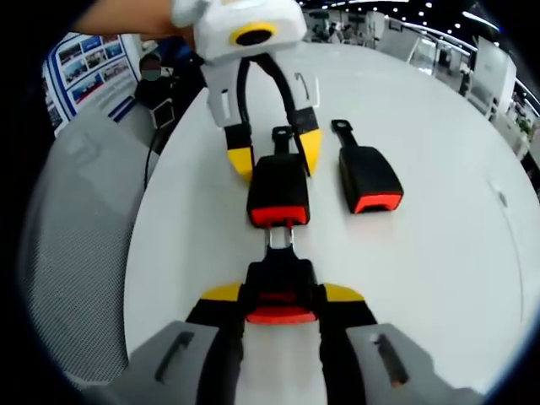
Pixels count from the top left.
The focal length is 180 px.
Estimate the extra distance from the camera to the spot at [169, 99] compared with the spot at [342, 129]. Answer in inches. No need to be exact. 38
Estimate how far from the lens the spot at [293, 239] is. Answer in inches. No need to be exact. 6
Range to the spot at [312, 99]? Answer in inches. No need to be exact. 5
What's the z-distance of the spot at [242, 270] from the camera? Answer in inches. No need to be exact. 6
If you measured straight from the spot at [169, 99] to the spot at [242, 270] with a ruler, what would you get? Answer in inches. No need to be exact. 68
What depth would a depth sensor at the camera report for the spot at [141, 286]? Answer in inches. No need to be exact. 5
